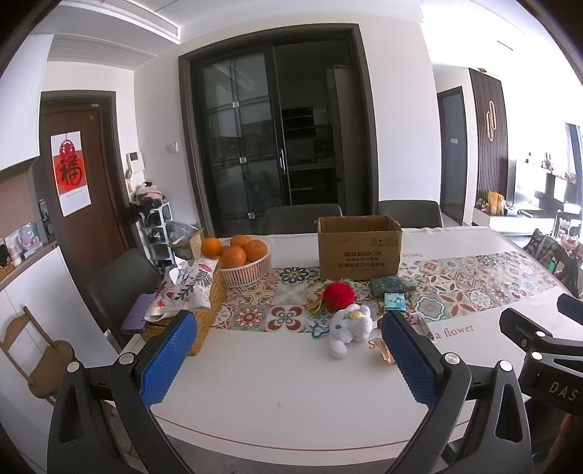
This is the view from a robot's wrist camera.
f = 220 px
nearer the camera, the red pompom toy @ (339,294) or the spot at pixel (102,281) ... red pompom toy @ (339,294)
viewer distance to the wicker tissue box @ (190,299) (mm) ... 406
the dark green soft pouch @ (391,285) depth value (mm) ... 546
